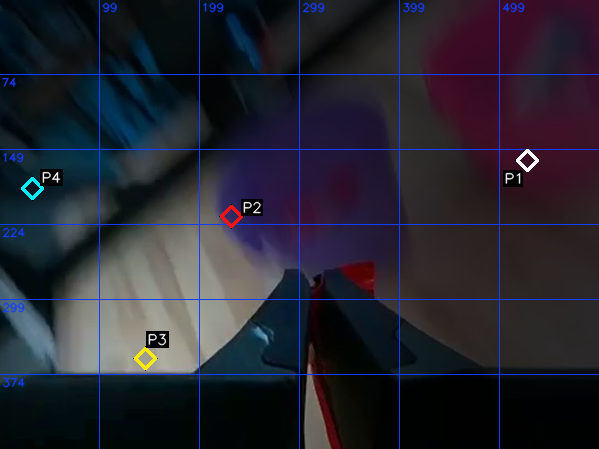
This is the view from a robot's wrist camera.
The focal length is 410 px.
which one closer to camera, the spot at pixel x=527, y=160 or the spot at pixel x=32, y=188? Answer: The spot at pixel x=527, y=160 is closest.
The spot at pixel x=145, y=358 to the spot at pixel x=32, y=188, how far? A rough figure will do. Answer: 276 millimetres or so.
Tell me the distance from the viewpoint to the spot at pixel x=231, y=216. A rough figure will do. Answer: 321 millimetres, roughly.
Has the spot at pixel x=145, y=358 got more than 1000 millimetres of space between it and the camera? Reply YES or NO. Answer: NO
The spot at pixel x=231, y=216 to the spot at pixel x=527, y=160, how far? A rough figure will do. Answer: Close to 218 millimetres.
